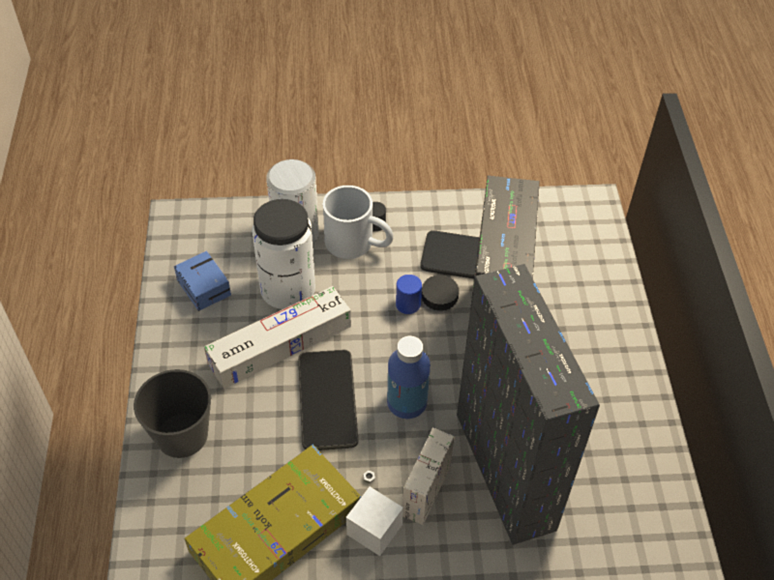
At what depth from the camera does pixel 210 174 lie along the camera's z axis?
2369 millimetres

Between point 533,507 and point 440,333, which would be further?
point 440,333

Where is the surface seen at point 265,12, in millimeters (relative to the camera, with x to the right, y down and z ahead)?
(-329, -754, 2750)

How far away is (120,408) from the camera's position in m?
1.975

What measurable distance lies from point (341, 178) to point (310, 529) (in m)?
1.337

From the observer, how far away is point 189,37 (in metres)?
2.679

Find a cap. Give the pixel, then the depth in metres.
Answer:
(439,292), 1.379 metres

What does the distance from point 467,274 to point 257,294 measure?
0.291 m

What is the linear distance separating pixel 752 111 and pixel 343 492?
1798mm

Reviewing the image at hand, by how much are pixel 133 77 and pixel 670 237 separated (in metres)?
1.637

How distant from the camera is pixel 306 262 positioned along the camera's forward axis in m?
1.314

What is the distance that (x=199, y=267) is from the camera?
4.521ft

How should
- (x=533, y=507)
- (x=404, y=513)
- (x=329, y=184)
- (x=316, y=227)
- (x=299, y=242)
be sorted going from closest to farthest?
(x=533, y=507), (x=404, y=513), (x=299, y=242), (x=316, y=227), (x=329, y=184)

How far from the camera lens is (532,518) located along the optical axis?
3.699ft

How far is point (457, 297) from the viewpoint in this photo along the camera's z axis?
4.525 ft

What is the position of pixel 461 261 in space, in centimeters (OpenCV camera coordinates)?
(10.5, -4.0, 142.2)

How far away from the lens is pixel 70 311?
2118 mm

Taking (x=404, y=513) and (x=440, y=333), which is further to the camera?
(x=440, y=333)
